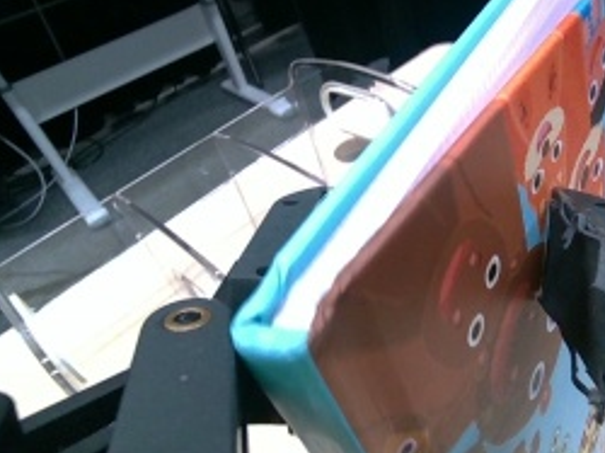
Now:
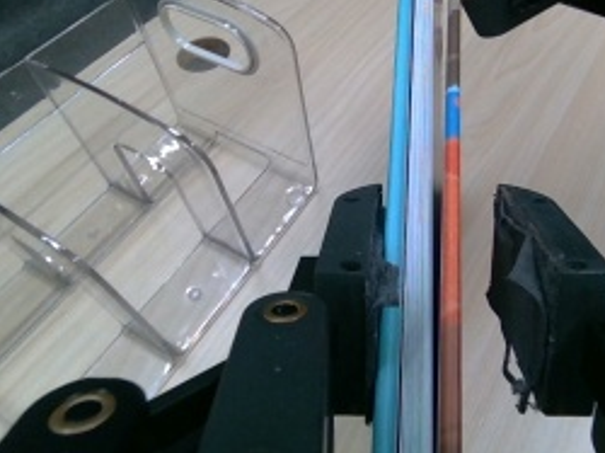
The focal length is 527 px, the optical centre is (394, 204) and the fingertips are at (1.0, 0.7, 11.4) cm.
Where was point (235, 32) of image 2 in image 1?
[383, 104]
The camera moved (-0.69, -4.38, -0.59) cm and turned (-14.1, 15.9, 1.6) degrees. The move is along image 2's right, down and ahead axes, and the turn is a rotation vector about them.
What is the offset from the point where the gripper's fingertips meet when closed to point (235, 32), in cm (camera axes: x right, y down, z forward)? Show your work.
Match in image 1: (383, 104)
Lens distortion: small
Corrected for the turn = (383, 104) rotated by (14.1, -15.9, -1.6) degrees = (218, -47)
Disparity in y = -47 - 32 = -79 px
Pixels from centre = -47 - 204 = -251 px
Depth = (focal length × move down - pixels from centre × move ahead) / disparity = (527 × (-4.38) - (-251) × (-0.59)) / (-79) = (-2308.26 - 148.09) / (-79) = -2456.35 / (-79) = 31.1 cm
Right of the camera = (x - centre x) × depth / focal length = (235 - 394) × 31.1 / 527 = -9.4 cm
Down from the camera = (y - centre y) × depth / focal length = (32 - 204) × 31.1 / 527 = -10.2 cm
From the fingertips = (right, down, depth) - fingertips = (-9.4, -10.2, 31.1) - (1.0, 0.7, 11.4) = (-10.4, -10.9, 19.7) cm
Between the fingers? no
